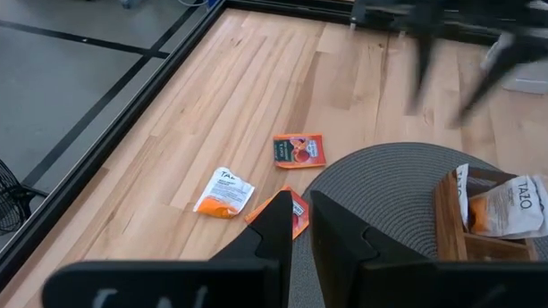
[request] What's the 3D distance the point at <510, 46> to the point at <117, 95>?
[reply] 1966 millimetres
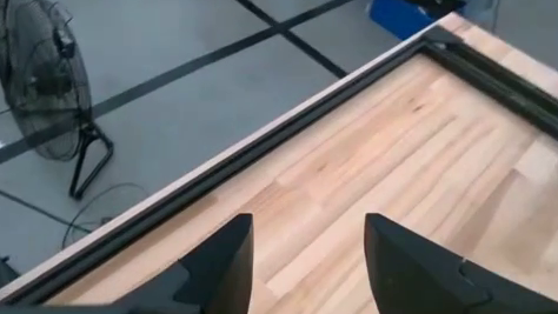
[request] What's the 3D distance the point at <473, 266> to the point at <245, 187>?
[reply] 429 millimetres
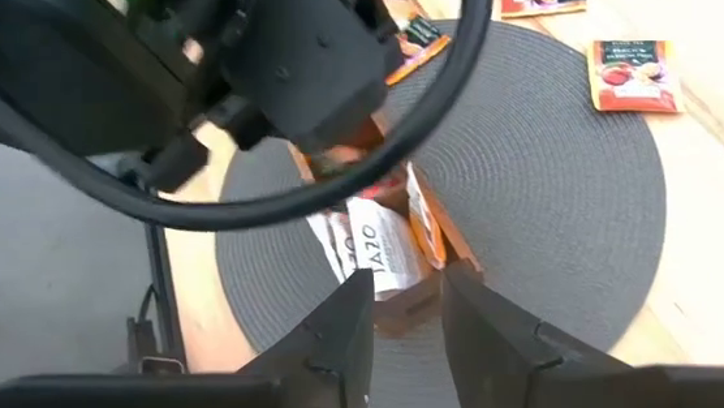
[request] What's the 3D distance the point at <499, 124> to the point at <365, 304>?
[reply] 314 millimetres
